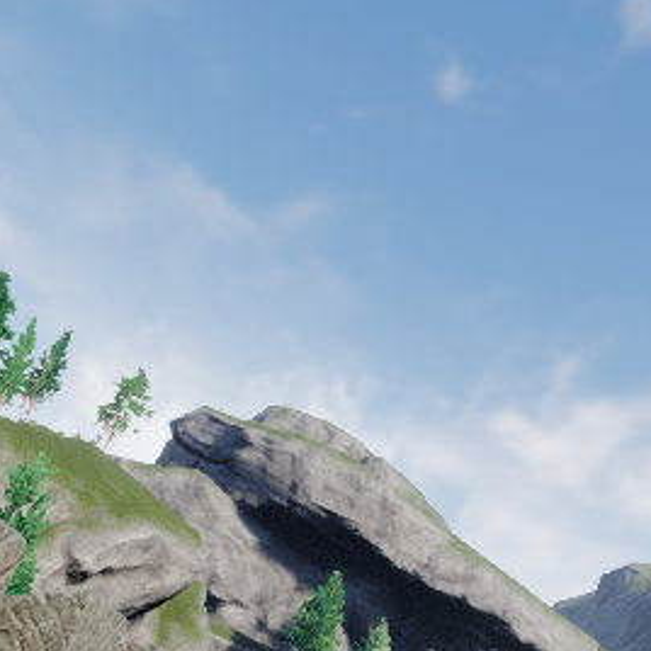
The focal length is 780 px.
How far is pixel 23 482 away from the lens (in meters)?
11.2

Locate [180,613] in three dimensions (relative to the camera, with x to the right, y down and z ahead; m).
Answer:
(-11.89, 23.60, 59.69)

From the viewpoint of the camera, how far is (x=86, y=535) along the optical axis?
42973 mm

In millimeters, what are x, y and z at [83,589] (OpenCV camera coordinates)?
(-14219, 15404, 42062)

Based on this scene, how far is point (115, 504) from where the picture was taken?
4774 cm

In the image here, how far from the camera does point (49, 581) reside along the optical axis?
131 feet

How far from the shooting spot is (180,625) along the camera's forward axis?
57.5m

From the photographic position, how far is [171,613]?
193 feet

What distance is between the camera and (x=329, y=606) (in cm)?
7452

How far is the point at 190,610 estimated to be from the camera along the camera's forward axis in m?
61.1

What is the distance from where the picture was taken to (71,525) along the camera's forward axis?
43.1 metres
